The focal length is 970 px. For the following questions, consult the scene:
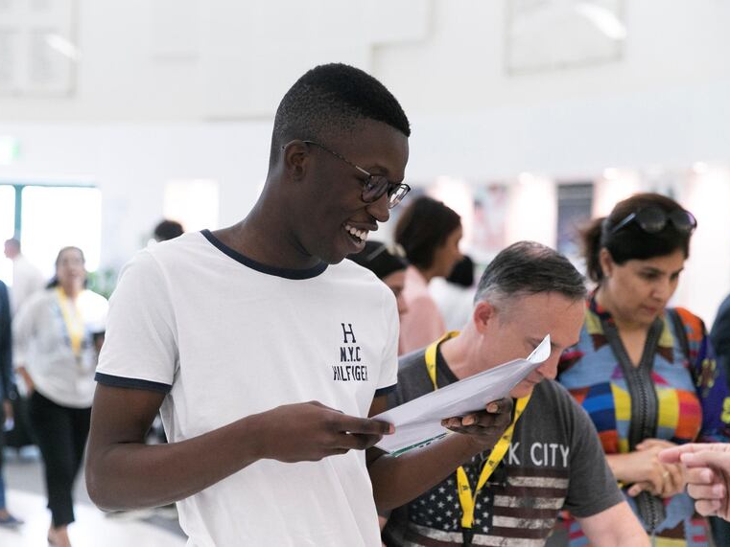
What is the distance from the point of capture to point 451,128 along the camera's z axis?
11861 millimetres

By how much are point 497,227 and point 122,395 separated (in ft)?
32.7

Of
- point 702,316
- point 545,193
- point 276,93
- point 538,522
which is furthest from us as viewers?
point 276,93

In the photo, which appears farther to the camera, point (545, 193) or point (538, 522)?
point (545, 193)

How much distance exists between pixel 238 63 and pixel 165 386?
43.7 ft

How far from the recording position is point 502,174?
11.2m

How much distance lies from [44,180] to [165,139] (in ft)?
7.62

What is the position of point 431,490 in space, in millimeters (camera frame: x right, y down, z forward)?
(158, 519, 2302)

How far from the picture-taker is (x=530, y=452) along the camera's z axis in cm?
237

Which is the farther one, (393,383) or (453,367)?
(453,367)

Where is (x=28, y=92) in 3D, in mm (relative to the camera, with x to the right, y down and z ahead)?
(-5325, -2867, 15324)

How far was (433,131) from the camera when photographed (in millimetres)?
12049

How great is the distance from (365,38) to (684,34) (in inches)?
194

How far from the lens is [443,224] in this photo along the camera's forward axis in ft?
16.2

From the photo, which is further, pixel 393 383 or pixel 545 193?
pixel 545 193

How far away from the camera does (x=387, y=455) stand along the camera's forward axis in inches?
76.6

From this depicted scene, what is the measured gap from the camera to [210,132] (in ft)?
46.4

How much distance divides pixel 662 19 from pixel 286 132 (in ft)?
30.3

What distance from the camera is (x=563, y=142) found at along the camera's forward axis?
10447mm

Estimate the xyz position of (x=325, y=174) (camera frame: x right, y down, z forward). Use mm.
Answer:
(-67, -168, 1647)

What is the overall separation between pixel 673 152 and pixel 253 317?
27.3 feet

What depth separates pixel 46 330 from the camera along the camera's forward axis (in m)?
6.76

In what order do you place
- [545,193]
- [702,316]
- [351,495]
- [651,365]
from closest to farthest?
[351,495] < [651,365] < [702,316] < [545,193]
